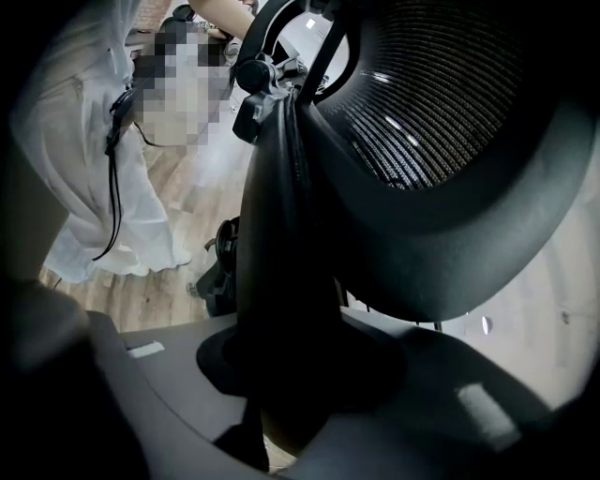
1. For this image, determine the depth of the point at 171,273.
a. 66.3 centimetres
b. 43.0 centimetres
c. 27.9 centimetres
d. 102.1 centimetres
a
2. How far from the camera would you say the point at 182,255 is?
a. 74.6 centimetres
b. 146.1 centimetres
a
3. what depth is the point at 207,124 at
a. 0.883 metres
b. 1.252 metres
b
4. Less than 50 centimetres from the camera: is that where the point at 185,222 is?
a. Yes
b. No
b
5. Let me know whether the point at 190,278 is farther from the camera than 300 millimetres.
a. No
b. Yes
b
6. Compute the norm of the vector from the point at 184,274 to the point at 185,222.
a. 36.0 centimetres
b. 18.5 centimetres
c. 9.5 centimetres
a
